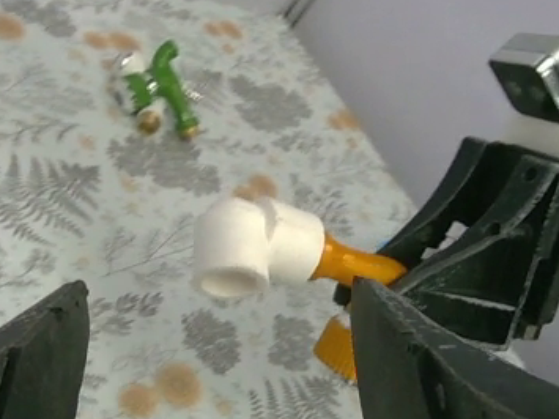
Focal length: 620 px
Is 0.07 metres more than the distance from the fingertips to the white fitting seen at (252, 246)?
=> nope
